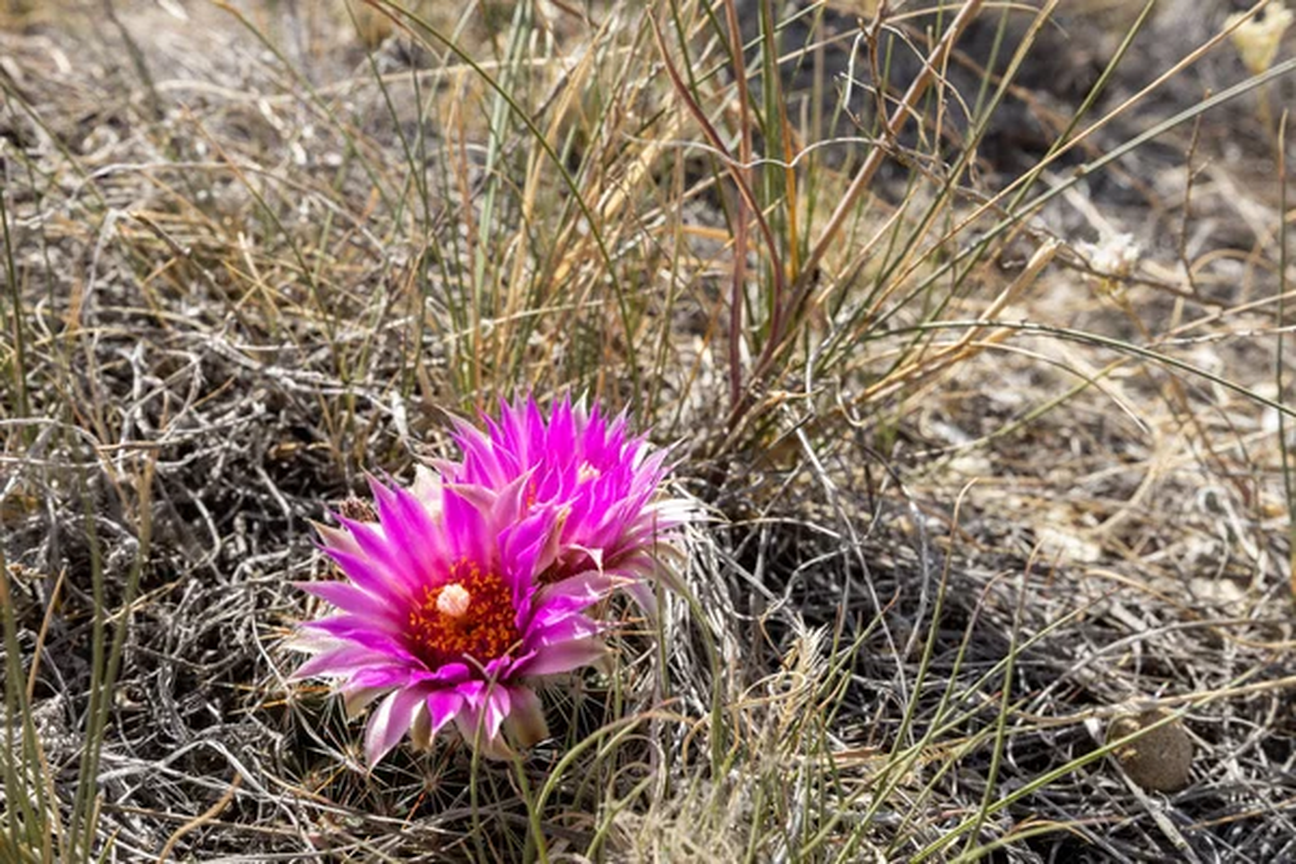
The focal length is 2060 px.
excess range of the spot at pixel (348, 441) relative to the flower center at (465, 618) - 8.7 centimeters.
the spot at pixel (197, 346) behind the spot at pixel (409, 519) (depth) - 10.0 centimeters.
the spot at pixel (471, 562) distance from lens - 33.7 centimeters.
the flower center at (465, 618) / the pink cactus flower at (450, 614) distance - 0.5 centimeters.
